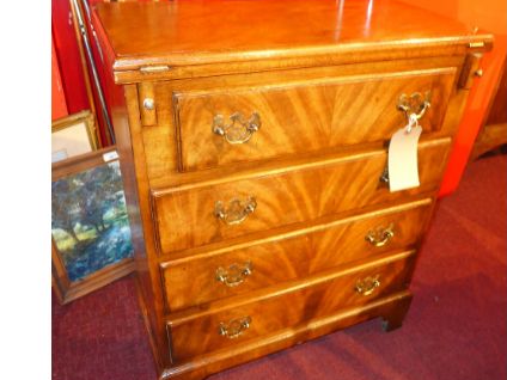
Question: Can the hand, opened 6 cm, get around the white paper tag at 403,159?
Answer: Yes

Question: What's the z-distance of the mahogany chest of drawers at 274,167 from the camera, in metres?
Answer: ~1.017 m

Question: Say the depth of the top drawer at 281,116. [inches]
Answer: ~37.8 in

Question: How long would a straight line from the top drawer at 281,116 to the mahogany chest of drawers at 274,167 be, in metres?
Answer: ~0.097 m

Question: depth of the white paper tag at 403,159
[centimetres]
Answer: ~110.0 cm

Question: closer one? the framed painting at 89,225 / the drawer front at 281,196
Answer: The drawer front

